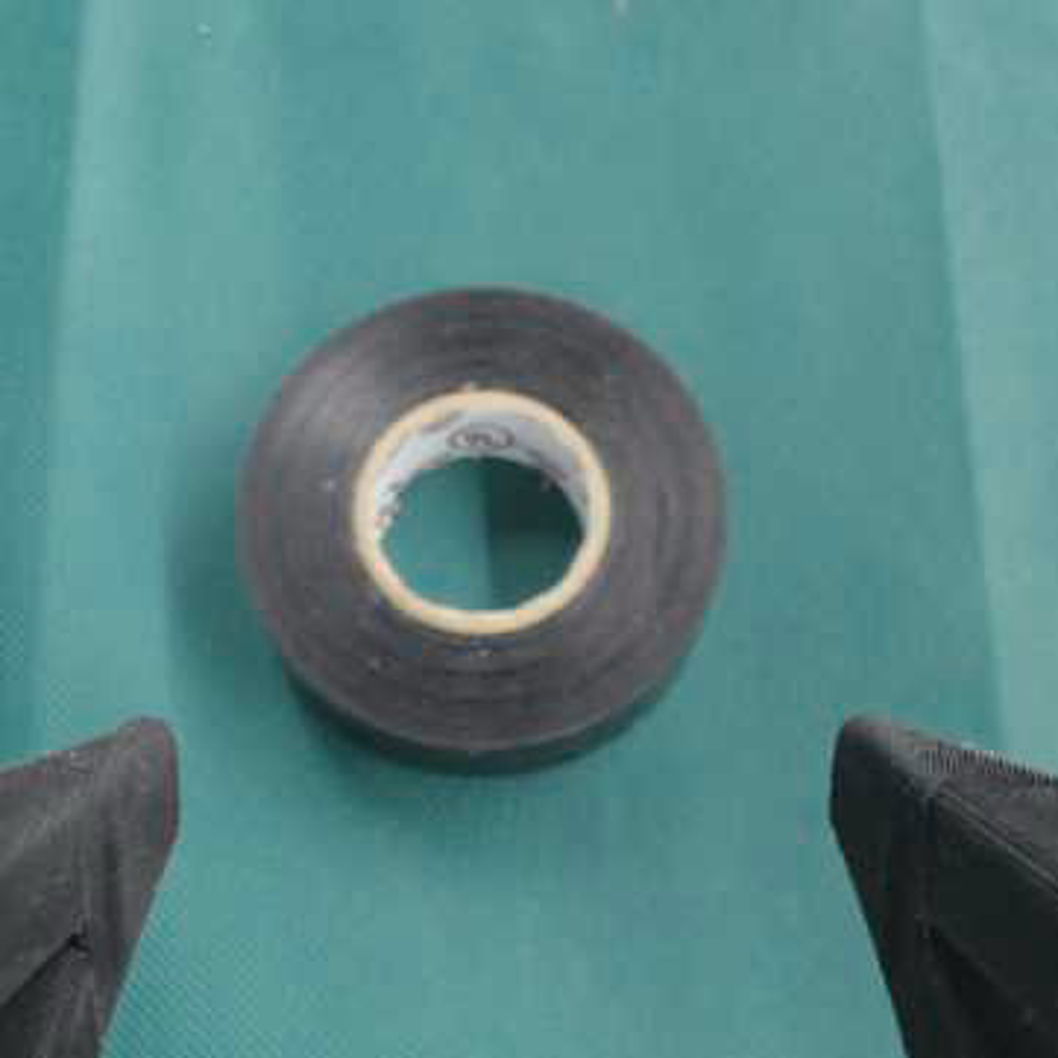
will need to grip the black tape roll, how wide is it
In inches, please. Number only. 2.7
